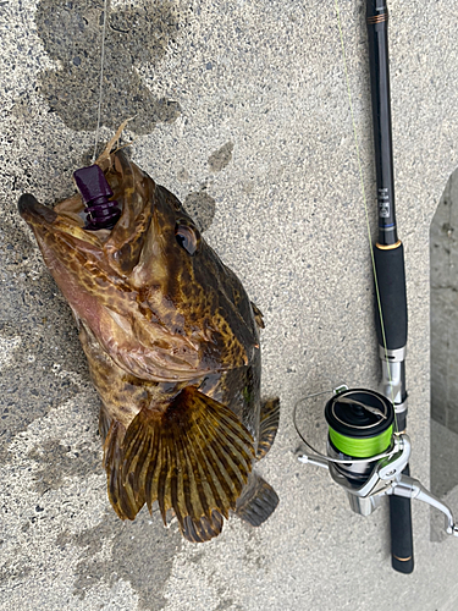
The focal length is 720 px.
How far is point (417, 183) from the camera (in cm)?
71.5
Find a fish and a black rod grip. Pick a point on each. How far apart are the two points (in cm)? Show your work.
Fish: at (165, 356), depth: about 42.0 cm
Black rod grip: at (391, 296), depth: about 68.7 cm
Offset in the image plane: about 19.7 cm
Depth offset = 68.7 - 42.0 = 26.7 cm
Distance = sqrt(offset in the image plane^2 + depth offset^2) = sqrt(19.7^2 + 26.7^2) = 33.2 cm
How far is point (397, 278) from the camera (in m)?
0.68
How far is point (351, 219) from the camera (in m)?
0.67
